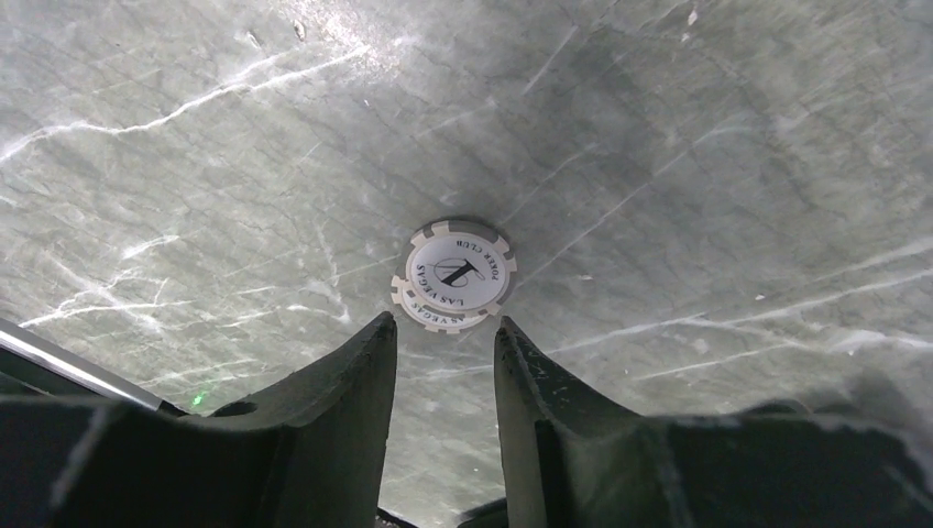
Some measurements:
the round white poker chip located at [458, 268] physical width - 3.8 cm
